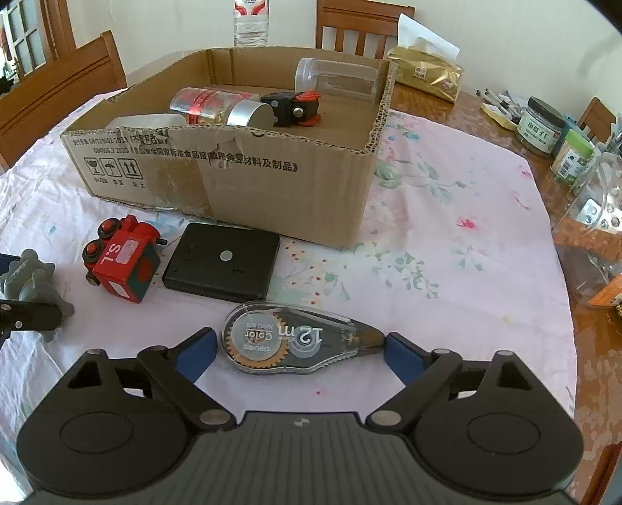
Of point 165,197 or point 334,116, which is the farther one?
point 334,116

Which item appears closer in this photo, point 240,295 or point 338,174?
point 338,174

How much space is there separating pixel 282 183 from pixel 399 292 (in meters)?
0.096

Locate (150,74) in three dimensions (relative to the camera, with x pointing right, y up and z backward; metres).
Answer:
(-0.325, 0.413, -0.456)

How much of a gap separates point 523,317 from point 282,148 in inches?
7.71

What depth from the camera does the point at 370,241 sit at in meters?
0.195

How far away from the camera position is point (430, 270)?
18.3 centimetres

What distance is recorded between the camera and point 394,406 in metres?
0.060

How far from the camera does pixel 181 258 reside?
17.5cm

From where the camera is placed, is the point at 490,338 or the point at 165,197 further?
the point at 165,197

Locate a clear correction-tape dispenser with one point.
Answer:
[295, 338]

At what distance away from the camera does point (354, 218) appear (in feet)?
0.520

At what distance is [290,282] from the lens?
0.176m

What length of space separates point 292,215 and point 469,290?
0.129 meters

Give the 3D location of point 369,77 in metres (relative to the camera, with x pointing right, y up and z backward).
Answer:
(0.073, 0.204, -0.258)

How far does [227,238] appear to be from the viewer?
0.184 metres

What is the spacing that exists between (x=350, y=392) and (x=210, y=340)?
2.97 inches

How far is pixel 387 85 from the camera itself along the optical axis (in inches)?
7.68
